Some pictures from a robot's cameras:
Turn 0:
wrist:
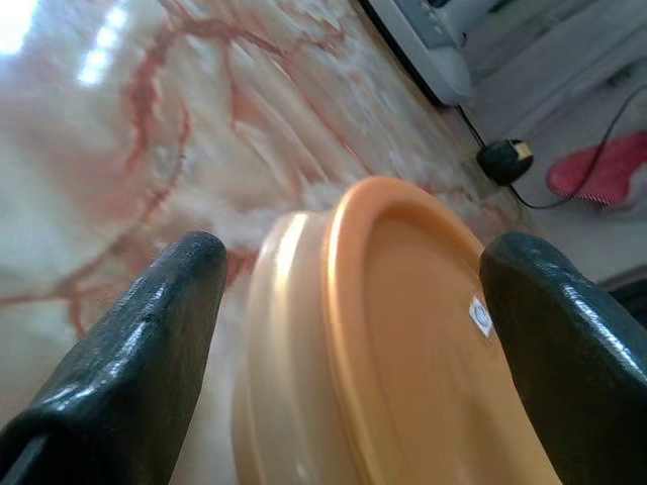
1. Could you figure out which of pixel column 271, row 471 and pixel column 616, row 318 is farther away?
Pixel column 271, row 471
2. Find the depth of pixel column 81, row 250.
11.3 cm
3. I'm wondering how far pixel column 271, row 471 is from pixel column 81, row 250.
7.7 cm
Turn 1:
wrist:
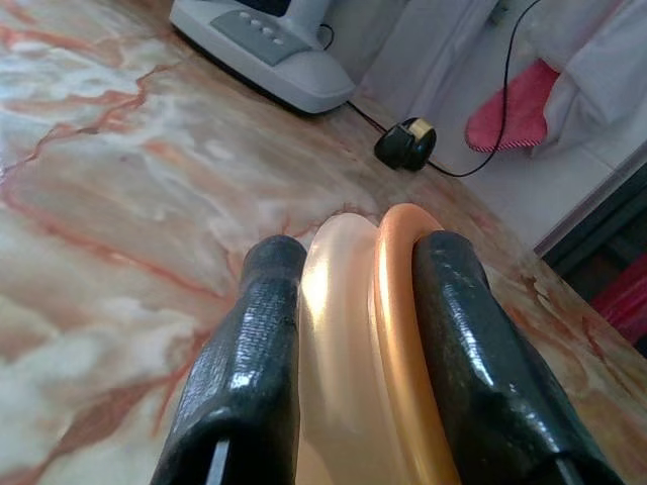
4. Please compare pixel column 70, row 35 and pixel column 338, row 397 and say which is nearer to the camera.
Pixel column 338, row 397
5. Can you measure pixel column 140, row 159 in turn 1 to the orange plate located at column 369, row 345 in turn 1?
25.9 cm
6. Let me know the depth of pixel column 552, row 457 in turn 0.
7.5 cm
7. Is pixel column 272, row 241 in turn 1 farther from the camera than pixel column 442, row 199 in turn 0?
No
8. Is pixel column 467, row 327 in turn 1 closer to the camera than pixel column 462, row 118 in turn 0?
Yes
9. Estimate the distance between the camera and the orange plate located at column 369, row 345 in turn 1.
7.3 cm
